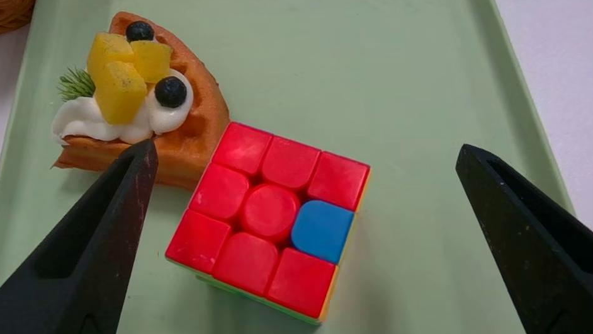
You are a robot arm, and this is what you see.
[INFO] est. distance the spot at pixel (107, 302) to the puzzle cube at (270, 221): 2.5 inches
[INFO] est. distance the toy pastry at (141, 101) to the spot at pixel (396, 119): 5.0 inches
[INFO] est. distance the spot at pixel (83, 218) to the spot at pixel (564, 152): 8.5 inches
